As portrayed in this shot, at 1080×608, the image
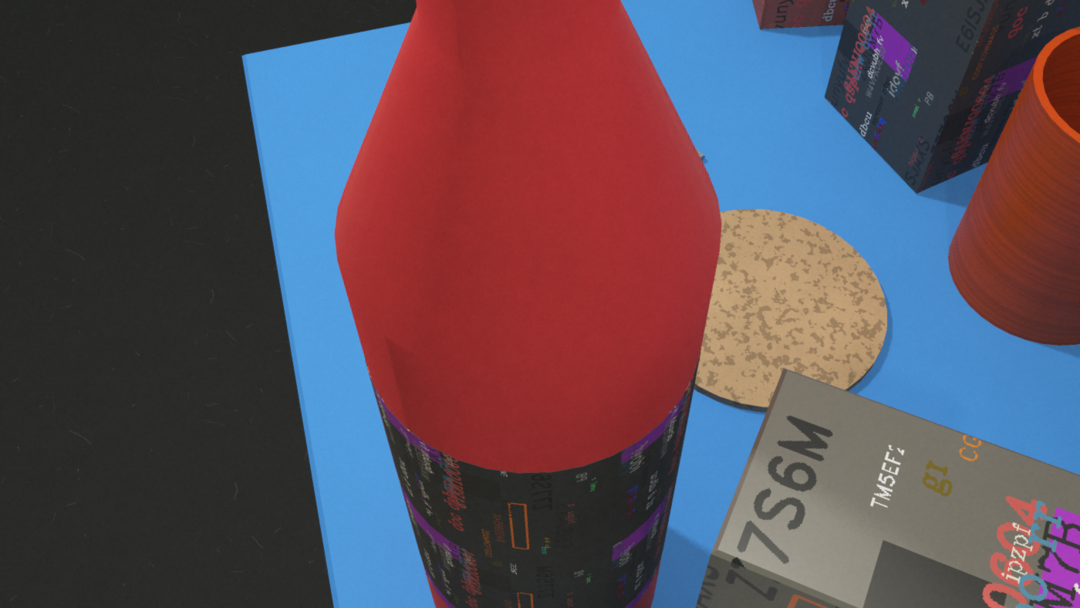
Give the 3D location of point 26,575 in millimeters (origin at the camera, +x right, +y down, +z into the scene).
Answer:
(-572, 303, 1191)

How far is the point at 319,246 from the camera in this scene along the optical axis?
17.56 inches

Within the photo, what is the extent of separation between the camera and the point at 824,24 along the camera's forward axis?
1.699 feet

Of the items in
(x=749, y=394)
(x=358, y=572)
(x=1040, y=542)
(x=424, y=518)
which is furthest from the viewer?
(x=749, y=394)

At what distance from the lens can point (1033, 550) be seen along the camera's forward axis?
0.171 metres

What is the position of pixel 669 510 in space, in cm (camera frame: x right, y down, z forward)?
(3.5, 5.6, 29.1)

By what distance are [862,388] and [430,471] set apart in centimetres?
22.2

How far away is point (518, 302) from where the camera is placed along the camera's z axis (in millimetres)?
181

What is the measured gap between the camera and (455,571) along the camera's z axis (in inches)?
11.00

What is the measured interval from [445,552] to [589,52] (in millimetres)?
154

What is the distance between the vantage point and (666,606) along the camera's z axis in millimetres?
355

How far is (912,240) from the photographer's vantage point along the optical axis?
442mm

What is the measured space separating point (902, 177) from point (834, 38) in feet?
0.302

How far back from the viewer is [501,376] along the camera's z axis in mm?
189

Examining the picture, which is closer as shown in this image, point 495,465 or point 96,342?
point 495,465

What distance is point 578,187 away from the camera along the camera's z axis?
171 mm

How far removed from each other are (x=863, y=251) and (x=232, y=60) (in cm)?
142.7

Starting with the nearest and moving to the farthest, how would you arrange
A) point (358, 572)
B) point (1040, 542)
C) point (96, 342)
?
1. point (1040, 542)
2. point (358, 572)
3. point (96, 342)

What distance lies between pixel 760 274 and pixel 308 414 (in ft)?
0.607

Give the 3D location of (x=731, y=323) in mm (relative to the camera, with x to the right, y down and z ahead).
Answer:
(74, 8, 415)

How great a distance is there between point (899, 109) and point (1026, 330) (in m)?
0.104

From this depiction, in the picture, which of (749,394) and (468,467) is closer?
(468,467)

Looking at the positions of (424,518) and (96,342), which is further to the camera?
(96,342)
